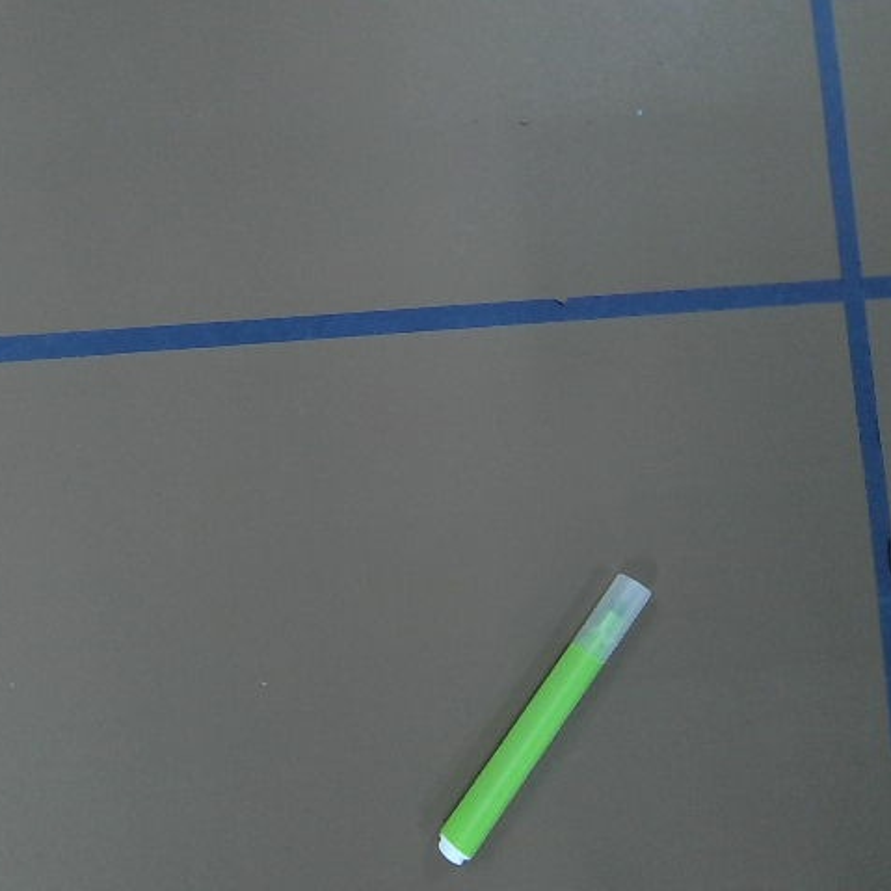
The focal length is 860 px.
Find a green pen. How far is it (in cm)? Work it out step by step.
Location: (545, 720)
Edge pixels: (446, 858), (635, 581)
Span in the image = sqrt((635 - 446)^2 + (858 - 581)^2) = 335 px
Physical span: about 13.4 cm
Depth = focal length * physical span / span in the image = 860 * 13.4 / 335 = 34.4 cm
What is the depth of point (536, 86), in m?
0.369
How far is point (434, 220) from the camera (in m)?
0.361
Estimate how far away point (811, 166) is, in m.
0.381
